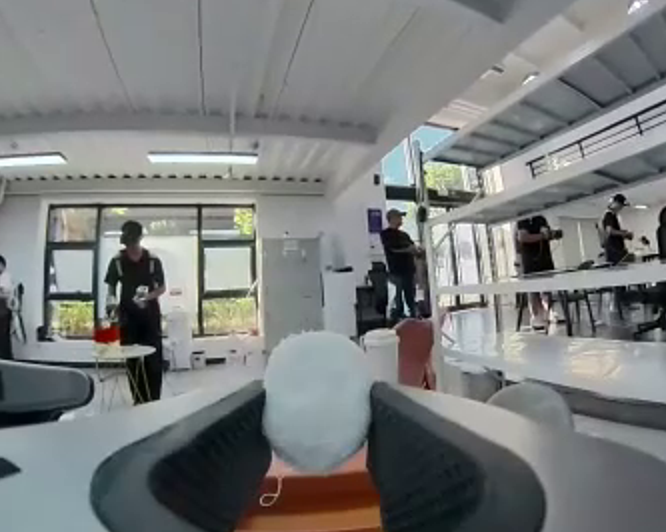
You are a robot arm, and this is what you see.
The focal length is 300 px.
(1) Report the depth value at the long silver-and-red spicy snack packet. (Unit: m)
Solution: Not visible.
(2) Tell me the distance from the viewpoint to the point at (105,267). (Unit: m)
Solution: 4.13
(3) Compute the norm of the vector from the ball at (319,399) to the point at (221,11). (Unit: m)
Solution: 2.34
